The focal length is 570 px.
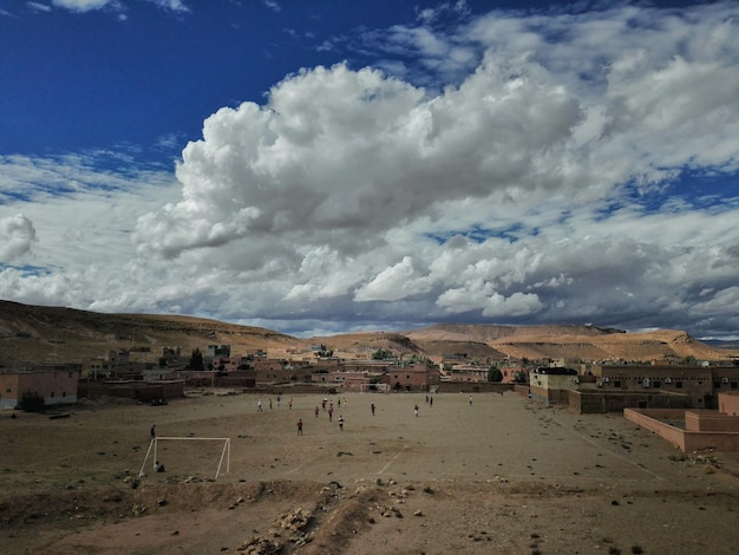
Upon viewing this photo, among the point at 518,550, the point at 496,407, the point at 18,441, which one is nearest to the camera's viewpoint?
the point at 518,550

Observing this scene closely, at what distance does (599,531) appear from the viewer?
805 inches

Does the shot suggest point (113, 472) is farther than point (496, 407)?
No

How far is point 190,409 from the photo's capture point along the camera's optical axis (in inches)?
2437

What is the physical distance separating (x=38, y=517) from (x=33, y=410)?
38.6 metres

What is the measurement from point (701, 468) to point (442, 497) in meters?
15.4

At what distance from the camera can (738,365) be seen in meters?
77.0

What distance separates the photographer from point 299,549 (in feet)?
62.2

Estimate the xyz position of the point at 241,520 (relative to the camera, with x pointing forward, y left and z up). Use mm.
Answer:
(22641, 5054, -9572)

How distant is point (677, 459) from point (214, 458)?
87.7 feet

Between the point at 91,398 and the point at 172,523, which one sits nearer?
the point at 172,523

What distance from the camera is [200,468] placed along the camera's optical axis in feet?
104

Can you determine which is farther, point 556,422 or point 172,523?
point 556,422

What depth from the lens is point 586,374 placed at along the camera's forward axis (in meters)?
71.2

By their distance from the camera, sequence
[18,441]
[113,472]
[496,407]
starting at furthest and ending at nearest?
[496,407] > [18,441] > [113,472]

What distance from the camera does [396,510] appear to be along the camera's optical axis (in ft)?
75.1

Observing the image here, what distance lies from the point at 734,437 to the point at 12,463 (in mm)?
41869

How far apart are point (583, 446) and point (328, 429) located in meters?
20.0

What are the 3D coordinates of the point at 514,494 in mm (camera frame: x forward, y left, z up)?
(25219, -6356, -9521)

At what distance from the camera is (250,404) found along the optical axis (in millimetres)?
68812

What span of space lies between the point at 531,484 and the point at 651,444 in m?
15.6

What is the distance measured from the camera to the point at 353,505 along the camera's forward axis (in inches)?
891

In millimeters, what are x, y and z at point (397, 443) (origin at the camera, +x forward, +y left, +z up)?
(39219, -1896, -11337)
